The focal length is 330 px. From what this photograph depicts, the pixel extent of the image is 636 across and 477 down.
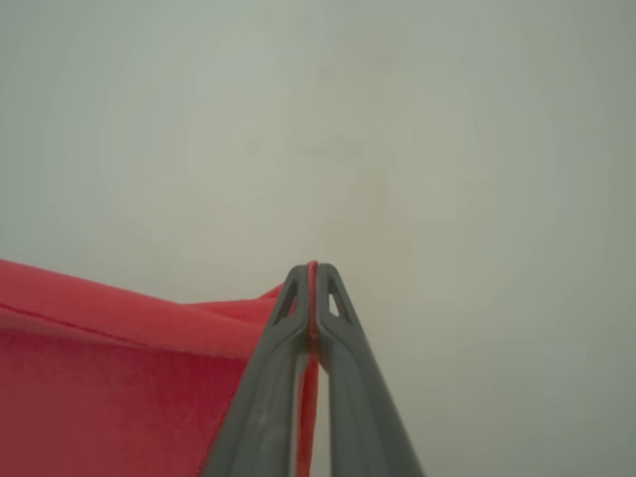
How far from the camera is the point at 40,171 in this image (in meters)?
0.50

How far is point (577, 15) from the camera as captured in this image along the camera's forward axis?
1.145 feet

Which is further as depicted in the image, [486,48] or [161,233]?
[161,233]

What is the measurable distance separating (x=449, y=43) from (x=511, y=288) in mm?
309

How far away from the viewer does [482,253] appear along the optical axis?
0.41 m

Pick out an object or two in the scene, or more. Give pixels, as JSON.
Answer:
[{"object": "garment", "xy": [61, 363]}]

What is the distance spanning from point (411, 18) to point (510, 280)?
13.51 inches

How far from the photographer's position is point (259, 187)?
18.02 inches

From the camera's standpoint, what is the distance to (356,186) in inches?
17.05

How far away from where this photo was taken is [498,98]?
0.38 meters

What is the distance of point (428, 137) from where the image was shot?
0.40 metres

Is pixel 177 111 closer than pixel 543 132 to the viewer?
No

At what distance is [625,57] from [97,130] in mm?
673

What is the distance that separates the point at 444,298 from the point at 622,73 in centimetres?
33.1

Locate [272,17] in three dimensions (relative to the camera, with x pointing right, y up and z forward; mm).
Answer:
(-59, 281, 416)

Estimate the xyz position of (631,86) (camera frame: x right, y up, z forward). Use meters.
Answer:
(0.355, 0.173, 0.351)

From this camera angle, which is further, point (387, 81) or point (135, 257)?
point (135, 257)

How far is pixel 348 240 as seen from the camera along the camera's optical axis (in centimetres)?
45.4
